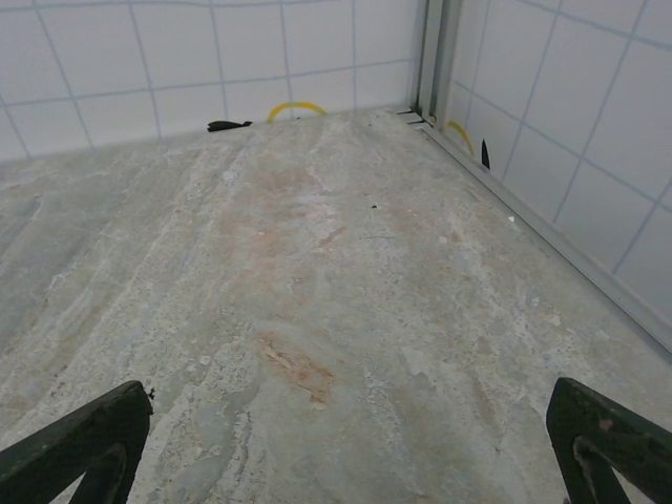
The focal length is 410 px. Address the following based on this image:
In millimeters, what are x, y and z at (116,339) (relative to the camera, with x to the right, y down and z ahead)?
(-124, 48, 225)

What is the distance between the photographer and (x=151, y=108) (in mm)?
434

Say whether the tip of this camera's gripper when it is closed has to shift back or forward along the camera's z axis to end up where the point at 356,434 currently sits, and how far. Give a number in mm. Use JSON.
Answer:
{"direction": "forward", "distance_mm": 90}

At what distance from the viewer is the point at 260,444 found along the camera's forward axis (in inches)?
7.14

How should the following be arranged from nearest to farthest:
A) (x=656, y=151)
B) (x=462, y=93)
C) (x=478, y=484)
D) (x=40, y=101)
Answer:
(x=478, y=484)
(x=656, y=151)
(x=40, y=101)
(x=462, y=93)

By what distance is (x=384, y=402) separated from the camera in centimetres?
19.6

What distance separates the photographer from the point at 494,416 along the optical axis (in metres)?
0.191

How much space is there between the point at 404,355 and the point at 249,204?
0.176 m

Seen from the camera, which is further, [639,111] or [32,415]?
[639,111]

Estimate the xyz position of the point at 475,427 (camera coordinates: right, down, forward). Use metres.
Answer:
(0.062, 0.080, 0.187)

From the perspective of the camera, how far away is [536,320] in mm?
234

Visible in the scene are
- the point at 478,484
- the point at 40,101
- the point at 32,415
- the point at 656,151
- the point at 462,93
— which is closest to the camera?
the point at 478,484

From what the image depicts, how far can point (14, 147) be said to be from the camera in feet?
1.365

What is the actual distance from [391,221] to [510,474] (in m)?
0.181

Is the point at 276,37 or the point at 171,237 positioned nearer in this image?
the point at 171,237

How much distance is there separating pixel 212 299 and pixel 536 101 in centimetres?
32.4

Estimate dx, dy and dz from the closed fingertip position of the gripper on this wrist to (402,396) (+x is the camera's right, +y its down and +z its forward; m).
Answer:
(0.028, 0.035, 0.104)

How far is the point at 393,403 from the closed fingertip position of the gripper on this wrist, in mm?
110

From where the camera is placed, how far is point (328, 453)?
17.8cm

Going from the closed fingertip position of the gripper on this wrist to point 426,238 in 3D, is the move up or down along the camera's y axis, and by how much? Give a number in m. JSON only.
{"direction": "up", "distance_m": 0.044}

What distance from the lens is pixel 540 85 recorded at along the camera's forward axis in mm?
358

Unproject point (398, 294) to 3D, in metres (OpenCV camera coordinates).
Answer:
(0.035, 0.025, 0.249)

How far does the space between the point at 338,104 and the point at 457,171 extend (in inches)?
8.01

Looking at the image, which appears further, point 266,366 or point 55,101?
point 55,101

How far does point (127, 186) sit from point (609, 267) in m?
0.404

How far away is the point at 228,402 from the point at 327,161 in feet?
0.785

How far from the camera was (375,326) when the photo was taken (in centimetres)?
23.1
